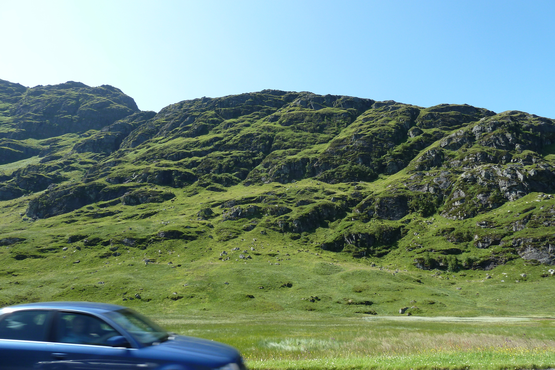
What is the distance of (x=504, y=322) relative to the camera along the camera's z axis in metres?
47.8

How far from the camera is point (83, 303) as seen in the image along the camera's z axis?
28.6 ft

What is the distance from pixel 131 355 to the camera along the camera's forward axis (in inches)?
288

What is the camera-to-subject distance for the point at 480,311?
228 feet

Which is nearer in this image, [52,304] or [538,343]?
[52,304]

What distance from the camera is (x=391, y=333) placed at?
27.7 m

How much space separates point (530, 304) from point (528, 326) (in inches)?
1704

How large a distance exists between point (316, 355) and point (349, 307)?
6333 cm

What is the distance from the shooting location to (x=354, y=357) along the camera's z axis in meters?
15.7

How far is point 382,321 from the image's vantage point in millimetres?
50562

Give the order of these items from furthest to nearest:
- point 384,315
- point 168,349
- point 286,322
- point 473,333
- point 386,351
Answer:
point 384,315
point 286,322
point 473,333
point 386,351
point 168,349

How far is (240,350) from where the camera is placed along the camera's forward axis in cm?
2056

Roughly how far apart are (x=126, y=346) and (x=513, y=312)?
86.8 m

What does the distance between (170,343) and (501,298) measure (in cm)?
9737

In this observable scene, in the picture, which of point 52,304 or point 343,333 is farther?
point 343,333

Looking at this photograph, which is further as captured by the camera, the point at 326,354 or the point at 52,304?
the point at 326,354

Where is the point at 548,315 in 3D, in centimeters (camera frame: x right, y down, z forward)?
(5599, 2687, 6278)

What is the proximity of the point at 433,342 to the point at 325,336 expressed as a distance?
874 cm

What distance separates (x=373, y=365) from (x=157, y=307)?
75.6 metres

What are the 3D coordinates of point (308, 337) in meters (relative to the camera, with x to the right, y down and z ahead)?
(2.65, 13.07, 26.06)

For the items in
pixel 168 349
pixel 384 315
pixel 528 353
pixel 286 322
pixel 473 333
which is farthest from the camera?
pixel 384 315

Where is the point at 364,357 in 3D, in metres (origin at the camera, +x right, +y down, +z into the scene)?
(4.41, 8.79, 15.45)

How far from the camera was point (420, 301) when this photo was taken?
76.8 metres
